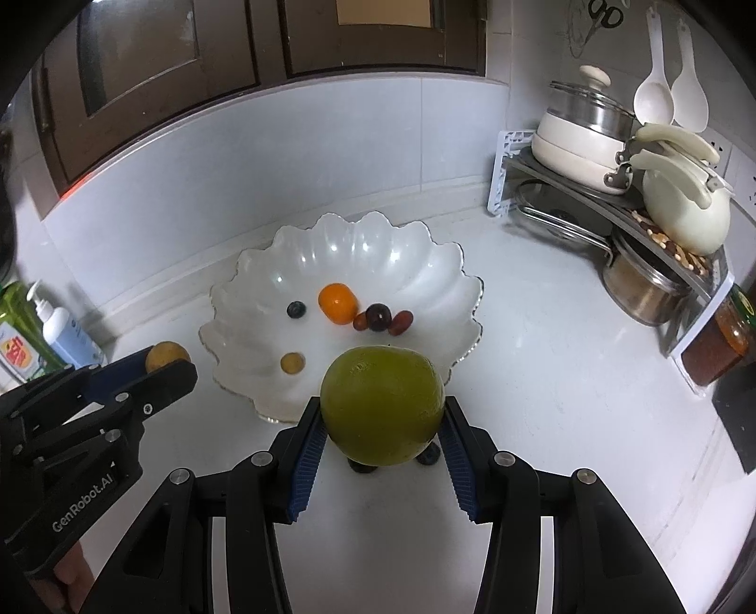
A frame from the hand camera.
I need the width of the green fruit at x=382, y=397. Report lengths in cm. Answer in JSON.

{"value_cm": 4.4}

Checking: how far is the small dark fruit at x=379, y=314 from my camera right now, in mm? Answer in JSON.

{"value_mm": 295}

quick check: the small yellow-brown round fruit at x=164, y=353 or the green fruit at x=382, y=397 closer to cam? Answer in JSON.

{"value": "green fruit"}

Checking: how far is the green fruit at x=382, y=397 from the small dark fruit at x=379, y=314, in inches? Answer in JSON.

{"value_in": 8.1}

